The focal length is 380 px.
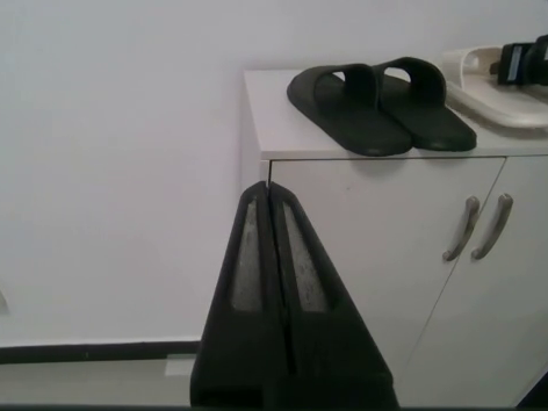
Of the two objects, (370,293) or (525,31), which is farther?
(525,31)

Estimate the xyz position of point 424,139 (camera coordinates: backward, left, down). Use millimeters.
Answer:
(-347, -131, -58)

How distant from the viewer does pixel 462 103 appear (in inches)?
17.21

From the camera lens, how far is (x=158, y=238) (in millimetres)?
676

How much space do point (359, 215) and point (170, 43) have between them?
348 millimetres

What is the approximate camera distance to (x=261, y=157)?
0.328 m

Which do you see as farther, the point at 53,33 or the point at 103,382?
the point at 103,382

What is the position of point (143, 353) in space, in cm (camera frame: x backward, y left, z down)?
(-83.7, 30.6, 34.5)

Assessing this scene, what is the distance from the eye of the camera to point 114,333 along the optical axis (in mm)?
804

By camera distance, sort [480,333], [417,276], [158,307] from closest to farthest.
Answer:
1. [417,276]
2. [480,333]
3. [158,307]

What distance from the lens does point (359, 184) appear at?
0.366m

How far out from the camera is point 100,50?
0.493 meters

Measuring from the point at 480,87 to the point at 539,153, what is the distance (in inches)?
4.00

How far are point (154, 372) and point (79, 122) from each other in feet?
1.948

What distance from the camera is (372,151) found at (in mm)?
327

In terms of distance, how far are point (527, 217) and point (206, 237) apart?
0.481m

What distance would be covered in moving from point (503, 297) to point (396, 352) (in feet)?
0.519

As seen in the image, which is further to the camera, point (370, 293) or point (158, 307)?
point (158, 307)

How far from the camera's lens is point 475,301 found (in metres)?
0.506

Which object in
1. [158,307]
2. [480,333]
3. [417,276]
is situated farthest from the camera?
[158,307]

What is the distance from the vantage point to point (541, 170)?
398 millimetres

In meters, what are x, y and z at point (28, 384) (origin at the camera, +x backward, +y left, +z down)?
(-0.774, 0.552, 0.404)

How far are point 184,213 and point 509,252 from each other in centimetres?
47.7
